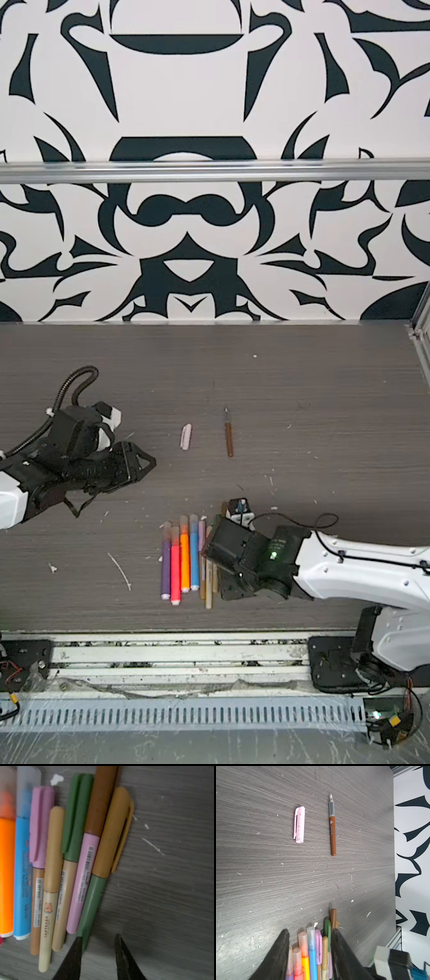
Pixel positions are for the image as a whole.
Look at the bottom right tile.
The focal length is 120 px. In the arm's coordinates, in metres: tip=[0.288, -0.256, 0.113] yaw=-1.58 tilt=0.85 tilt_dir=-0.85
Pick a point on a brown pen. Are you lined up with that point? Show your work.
Brown pen: pixel (332, 836)
Spot straight below the gripper: (261, 909)
Gap right in the picture ≈ 0.145 m
Gap up in the picture ≈ 0.124 m
Picture right, in the arm's axes = (cos(yaw), sin(yaw)) = (cos(-1.58), sin(-1.58)) = (-0.009, -1.000)
Picture up, in the arm's axes = (-sin(yaw), cos(yaw)) = (1.000, -0.009)
Move = gap right * picture right + gap up * picture up = 0.145 * (-0.009, -1.000) + 0.124 * (1.000, -0.009) = (0.123, -0.146) m
New position = tip + move = (0.288, -0.256) + (0.123, -0.146) = (0.411, -0.402) m
Length of the move = sqrt(0.123^2 + (-0.146)^2) = 0.191 m
Lined up (within 0.02 m)? 0.191 >= 0.02, so no
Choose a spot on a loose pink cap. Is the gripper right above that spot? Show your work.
Loose pink cap: pixel (299, 824)
Spot straight below the gripper: (261, 909)
Gap right in the picture ≈ 0.054 m
Gap up in the picture ≈ 0.126 m
Picture right, in the arm's axes = (cos(yaw), sin(yaw)) = (cos(-1.58), sin(-1.58)) = (-0.009, -1.000)
Picture up, in the arm's axes = (-sin(yaw), cos(yaw)) = (1.000, -0.009)
Move = gap right * picture right + gap up * picture up = 0.054 * (-0.009, -1.000) + 0.126 * (1.000, -0.009) = (0.126, -0.055) m
New position = tip + move = (0.288, -0.256) + (0.126, -0.055) = (0.414, -0.311) m
Length of the move = sqrt(0.126^2 + (-0.055)^2) = 0.137 m
Lined up (within 0.02 m)? 0.137 >= 0.02, so no
